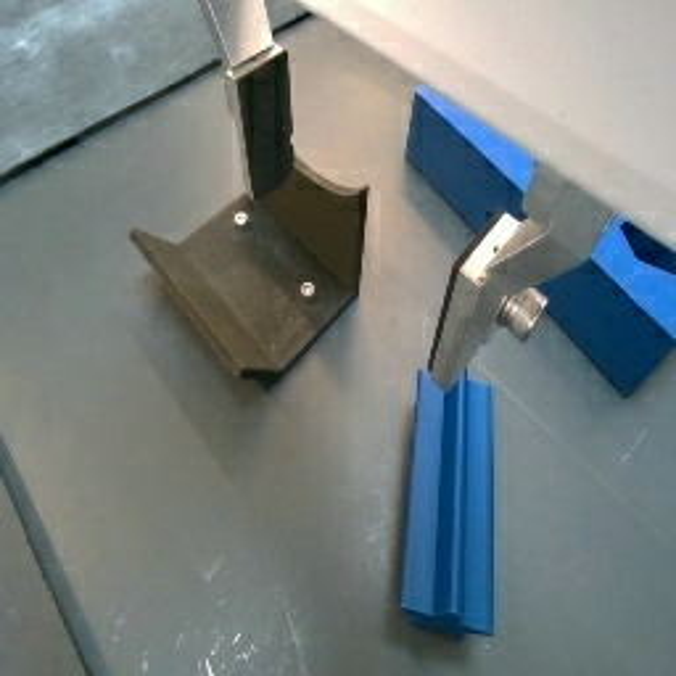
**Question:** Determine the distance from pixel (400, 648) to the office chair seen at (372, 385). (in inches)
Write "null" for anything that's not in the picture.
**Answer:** null

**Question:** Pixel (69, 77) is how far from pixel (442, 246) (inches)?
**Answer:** 13.7

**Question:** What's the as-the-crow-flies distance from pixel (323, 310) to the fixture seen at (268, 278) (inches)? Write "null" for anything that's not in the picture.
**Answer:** 1.8

